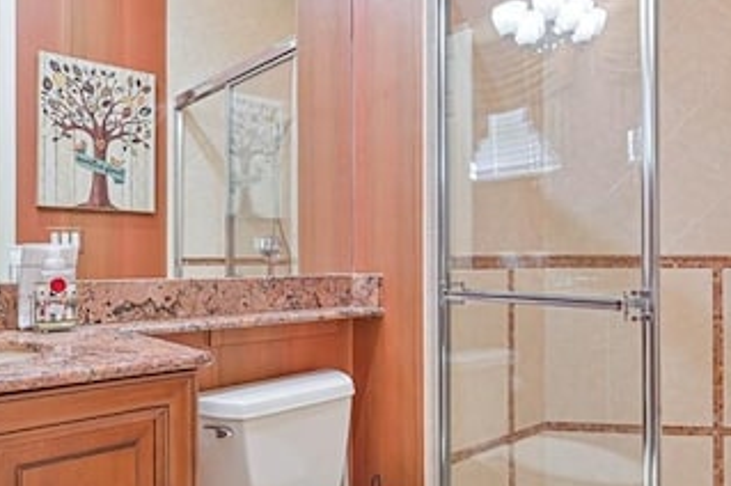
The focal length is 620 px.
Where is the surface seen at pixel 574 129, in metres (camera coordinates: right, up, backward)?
(0.54, 0.30, -1.71)

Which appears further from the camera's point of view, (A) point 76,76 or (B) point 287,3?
(B) point 287,3

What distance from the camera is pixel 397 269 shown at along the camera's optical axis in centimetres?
178

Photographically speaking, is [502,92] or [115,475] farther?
[502,92]

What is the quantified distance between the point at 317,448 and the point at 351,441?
34cm

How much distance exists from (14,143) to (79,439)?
79 cm

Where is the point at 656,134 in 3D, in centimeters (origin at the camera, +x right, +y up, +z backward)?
(62, 23, -141)

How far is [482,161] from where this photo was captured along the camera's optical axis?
1791 mm

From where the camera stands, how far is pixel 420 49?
5.76 feet

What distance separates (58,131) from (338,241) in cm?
83

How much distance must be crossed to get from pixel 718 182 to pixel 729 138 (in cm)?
14

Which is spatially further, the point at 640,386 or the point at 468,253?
the point at 468,253

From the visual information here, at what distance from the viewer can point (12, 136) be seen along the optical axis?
52.0 inches

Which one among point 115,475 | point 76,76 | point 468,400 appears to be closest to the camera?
point 115,475

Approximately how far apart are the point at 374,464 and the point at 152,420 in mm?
1023

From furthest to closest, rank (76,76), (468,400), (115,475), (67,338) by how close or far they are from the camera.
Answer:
(468,400), (76,76), (67,338), (115,475)

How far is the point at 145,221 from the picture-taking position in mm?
1484

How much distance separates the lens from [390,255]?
5.91 ft

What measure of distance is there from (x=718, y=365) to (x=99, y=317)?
183cm

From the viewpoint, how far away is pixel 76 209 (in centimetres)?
139

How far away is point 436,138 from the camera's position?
1.75 metres

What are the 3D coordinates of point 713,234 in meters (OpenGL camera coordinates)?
(1.07, 0.02, -2.01)

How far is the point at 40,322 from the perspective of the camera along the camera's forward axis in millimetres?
1221
